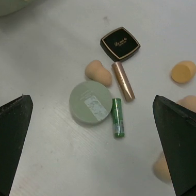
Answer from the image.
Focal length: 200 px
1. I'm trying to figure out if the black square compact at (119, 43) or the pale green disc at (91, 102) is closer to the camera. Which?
pale green disc
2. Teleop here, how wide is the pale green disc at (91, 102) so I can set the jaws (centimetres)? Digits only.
7.4
